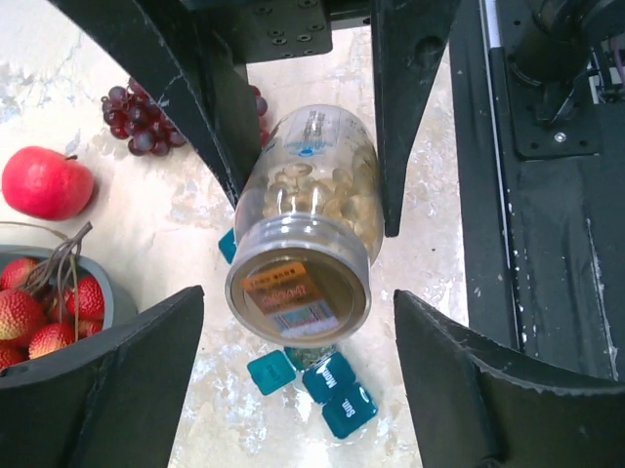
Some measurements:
In this picture, the black mounting plate at <534, 138> is left of the gripper or right? Tell me briefly.
Right, no doubt.

What distance along the pointing axis separates the jaws from the black mounting plate at <534, 138>? Tell me briefly.
Around 21.6 centimeters to go.

